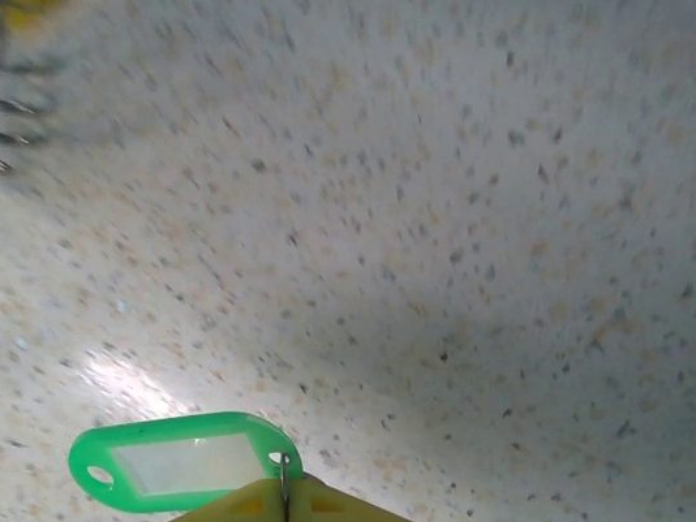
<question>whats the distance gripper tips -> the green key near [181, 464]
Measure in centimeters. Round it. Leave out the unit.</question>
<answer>2</answer>
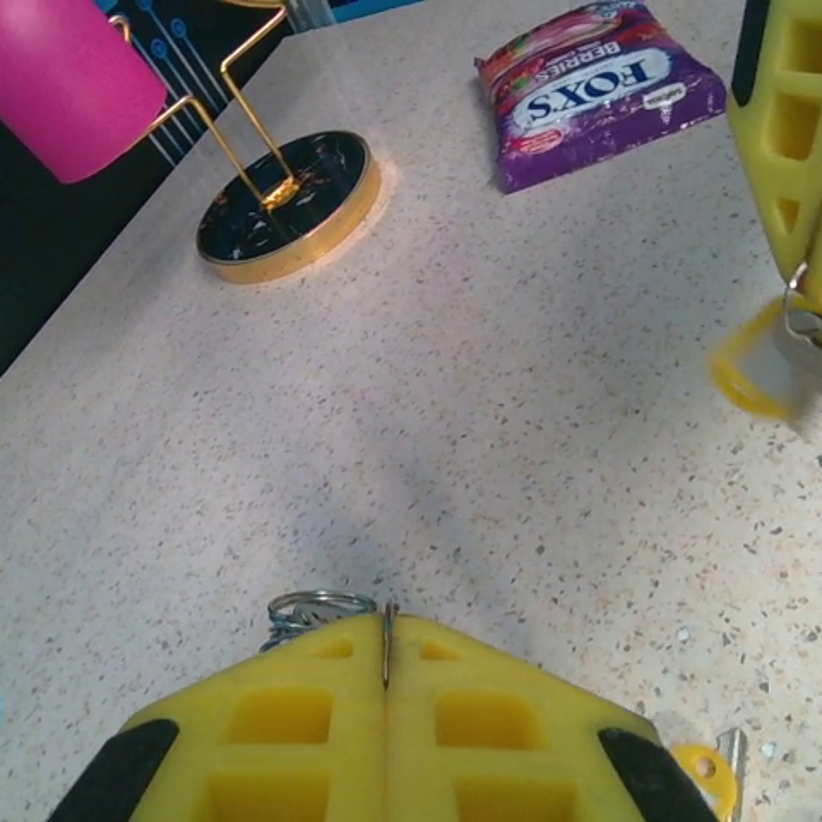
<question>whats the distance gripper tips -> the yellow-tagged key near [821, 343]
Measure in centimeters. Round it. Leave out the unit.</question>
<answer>10</answer>
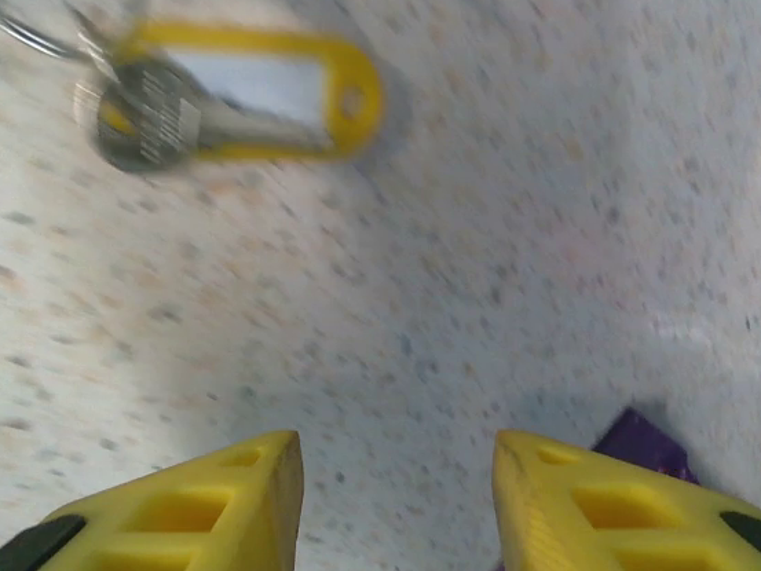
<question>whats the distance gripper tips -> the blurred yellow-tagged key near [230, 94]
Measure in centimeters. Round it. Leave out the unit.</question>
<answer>7</answer>
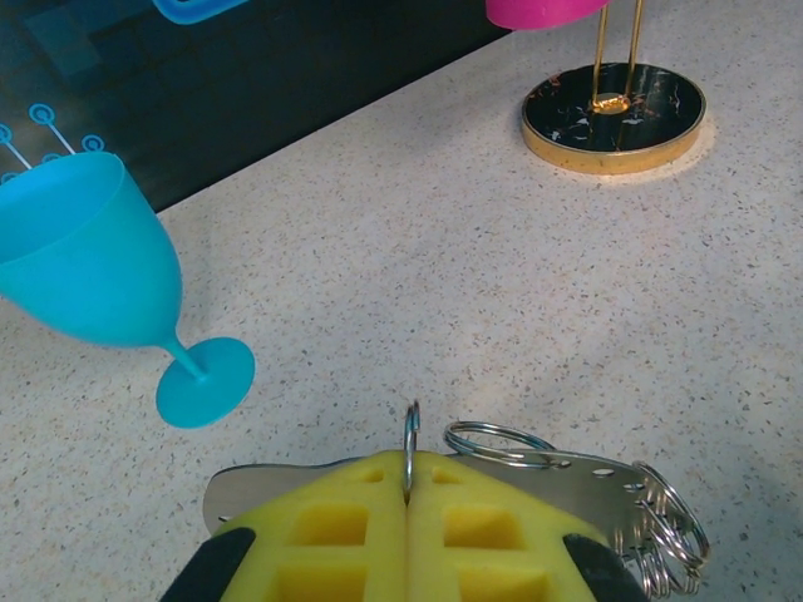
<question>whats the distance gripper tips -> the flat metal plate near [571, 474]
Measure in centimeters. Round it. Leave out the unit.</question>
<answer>4</answer>
